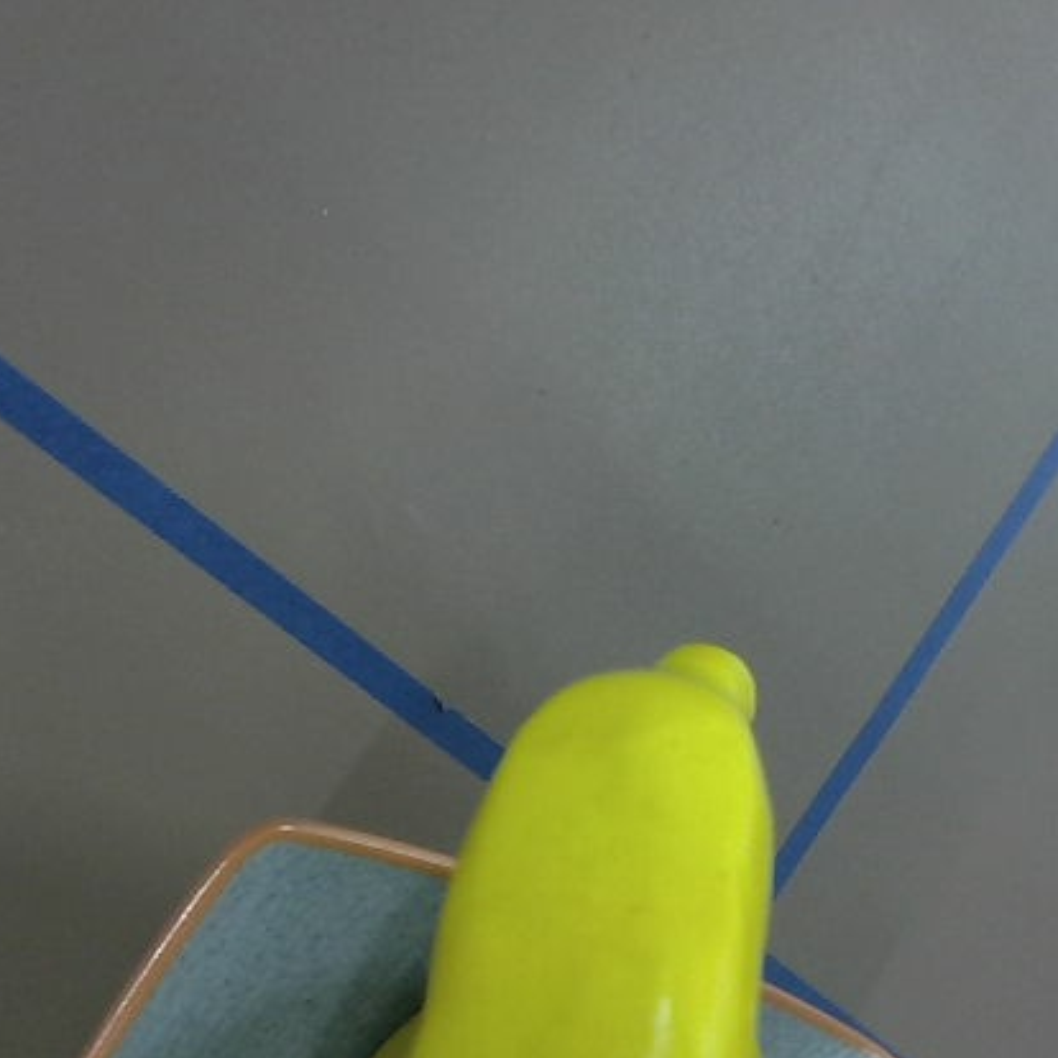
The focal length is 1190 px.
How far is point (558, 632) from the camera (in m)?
0.318
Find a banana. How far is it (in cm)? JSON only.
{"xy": [589, 1020], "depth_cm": 11.5}
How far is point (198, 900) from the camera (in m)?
0.215
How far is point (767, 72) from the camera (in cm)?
31.7
